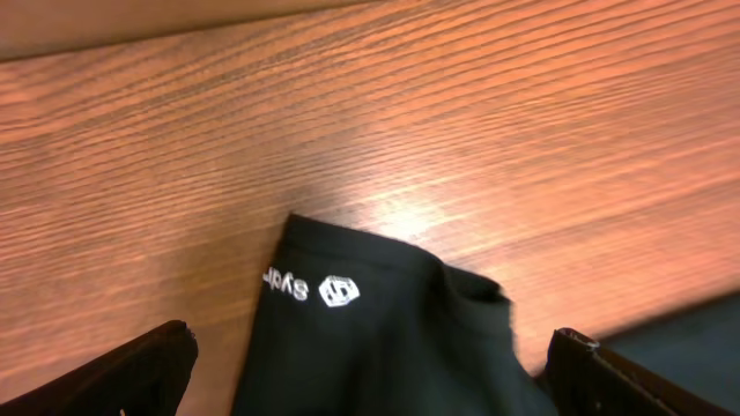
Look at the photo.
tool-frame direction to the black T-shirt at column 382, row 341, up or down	down
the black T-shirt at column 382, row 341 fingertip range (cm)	11
